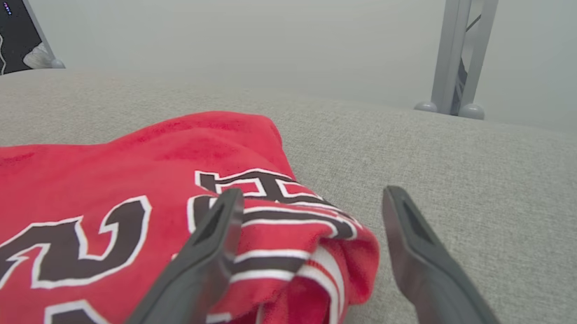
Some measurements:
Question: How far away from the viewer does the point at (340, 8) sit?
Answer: ~55.5 centimetres

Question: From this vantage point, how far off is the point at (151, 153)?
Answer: ~19.6 centimetres

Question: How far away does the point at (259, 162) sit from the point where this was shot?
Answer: ~16.4 centimetres

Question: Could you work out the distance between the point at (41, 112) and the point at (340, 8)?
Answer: ~43.2 centimetres

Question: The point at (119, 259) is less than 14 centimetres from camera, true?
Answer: yes

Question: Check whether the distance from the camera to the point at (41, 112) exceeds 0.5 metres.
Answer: no

